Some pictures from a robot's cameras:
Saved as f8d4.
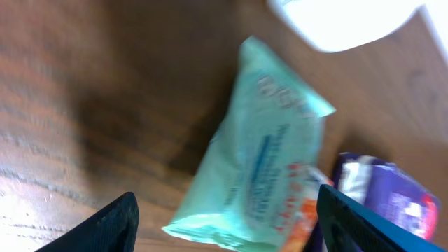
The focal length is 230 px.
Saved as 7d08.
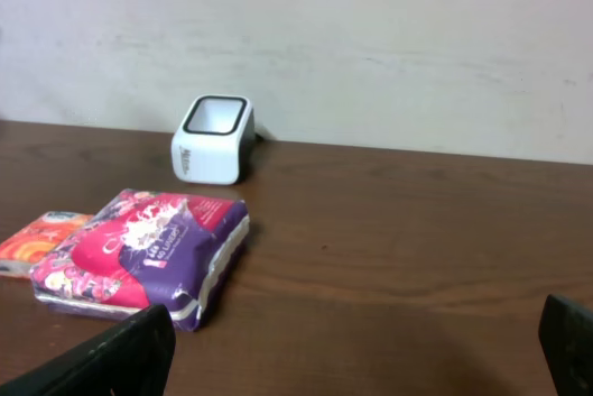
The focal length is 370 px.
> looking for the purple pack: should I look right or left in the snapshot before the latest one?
right
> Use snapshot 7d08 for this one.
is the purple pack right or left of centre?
left
